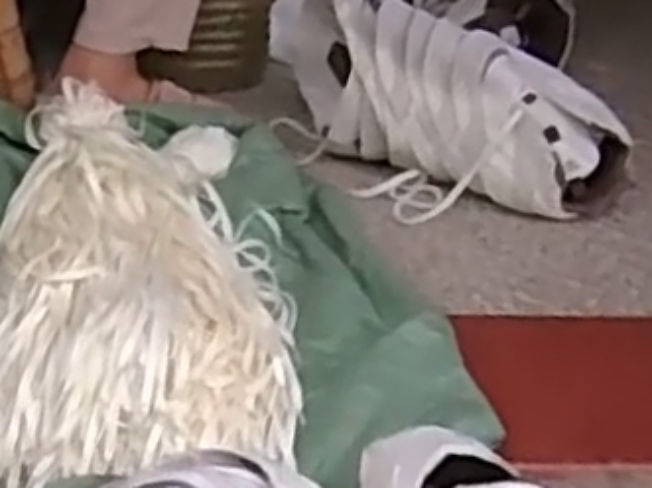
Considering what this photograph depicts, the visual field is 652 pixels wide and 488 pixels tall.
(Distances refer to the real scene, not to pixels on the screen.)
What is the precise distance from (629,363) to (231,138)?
486 millimetres

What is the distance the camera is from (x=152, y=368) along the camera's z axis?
3.236 feet

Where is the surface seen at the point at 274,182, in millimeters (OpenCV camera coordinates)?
(-54, -66, 1330)

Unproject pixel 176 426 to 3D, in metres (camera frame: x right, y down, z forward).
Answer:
(-0.117, 0.141, 0.995)

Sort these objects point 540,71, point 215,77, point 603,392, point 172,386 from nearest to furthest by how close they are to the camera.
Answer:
point 172,386
point 603,392
point 540,71
point 215,77

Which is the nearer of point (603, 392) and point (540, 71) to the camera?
point (603, 392)

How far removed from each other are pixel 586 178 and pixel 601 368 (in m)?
0.287

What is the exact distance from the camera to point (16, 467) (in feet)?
3.203

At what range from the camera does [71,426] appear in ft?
3.195

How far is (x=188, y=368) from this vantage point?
100.1 centimetres

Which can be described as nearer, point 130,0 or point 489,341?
point 489,341

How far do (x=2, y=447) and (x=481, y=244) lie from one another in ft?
1.761

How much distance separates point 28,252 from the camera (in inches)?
45.28

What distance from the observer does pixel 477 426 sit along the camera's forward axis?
103.1 centimetres

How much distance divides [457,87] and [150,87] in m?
0.375

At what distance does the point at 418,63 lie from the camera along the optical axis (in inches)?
52.49

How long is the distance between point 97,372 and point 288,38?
28.96 inches

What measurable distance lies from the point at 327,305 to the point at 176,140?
1.004 feet

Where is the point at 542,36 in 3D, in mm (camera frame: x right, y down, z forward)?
(287, -275, 1641)

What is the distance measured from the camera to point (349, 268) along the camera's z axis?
1223mm

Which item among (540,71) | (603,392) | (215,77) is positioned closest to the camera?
(603,392)

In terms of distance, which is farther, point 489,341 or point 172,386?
point 489,341

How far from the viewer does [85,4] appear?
1.408 m
